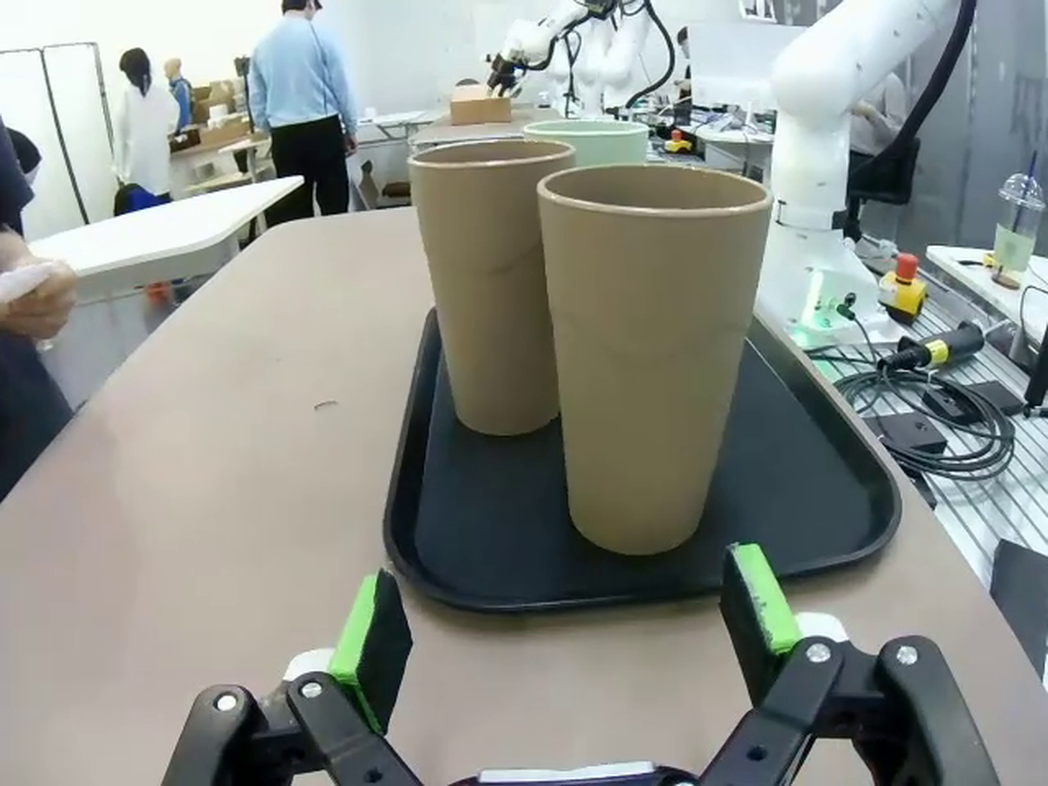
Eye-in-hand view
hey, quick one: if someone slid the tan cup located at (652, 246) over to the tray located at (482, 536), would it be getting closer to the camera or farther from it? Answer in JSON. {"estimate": "farther"}
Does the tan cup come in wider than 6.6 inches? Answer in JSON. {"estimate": false}
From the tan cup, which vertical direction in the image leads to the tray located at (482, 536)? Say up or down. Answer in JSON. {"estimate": "down"}
